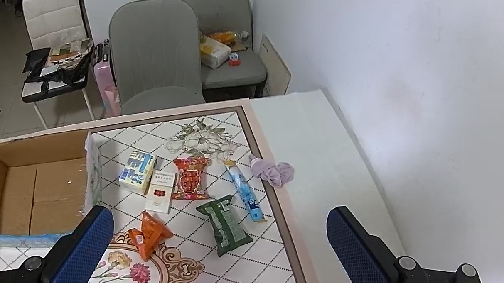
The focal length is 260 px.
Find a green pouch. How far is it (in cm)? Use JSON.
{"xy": [224, 224], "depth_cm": 49.9}
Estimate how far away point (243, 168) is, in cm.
63.2
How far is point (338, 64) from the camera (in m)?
0.76
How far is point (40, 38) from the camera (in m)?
1.24
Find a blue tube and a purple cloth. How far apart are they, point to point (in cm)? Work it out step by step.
Blue tube: at (245, 193), depth ~ 57.3 cm
Purple cloth: at (273, 172), depth ~ 58.6 cm
Gap in the image plane ~ 8.0 cm
Depth gap = 58.6 - 57.3 = 1.3 cm
Total distance = sqrt(gap in the image plane**2 + depth gap**2) = sqrt(8.0**2 + 1.3**2) = 8.1 cm
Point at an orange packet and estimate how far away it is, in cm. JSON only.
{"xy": [149, 233], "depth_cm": 46.9}
